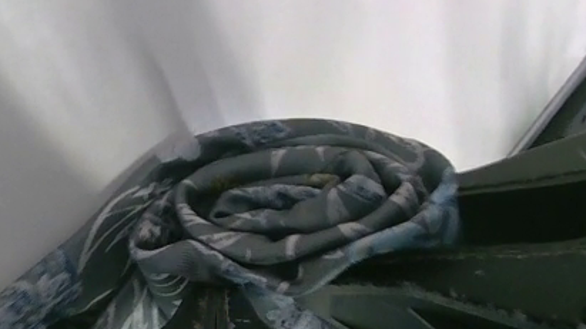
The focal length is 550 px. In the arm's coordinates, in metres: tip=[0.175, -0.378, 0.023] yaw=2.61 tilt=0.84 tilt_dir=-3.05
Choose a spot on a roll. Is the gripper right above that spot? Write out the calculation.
Roll: at (302, 202)
Where the gripper would land: (179, 261)
Error right in the picture: about 0.003 m
Error up in the picture: about 0.031 m
Picture right, in the arm's axes = (cos(yaw), sin(yaw)) = (cos(2.61), sin(2.61)) = (-0.862, 0.507)
Picture up, in the arm's axes = (-sin(yaw), cos(yaw)) = (-0.507, -0.862)
Move = error right * picture right + error up * picture up = 0.003 * (-0.862, 0.507) + 0.031 * (-0.507, -0.862) = (-0.018, -0.025) m
New position = tip + move = (0.175, -0.378) + (-0.018, -0.025) = (0.157, -0.403) m
Distance to move = sqrt((-0.018)^2 + (-0.025)^2) = 0.031 m
Lined up (within 0.02 m)? 0.031 >= 0.02, so no
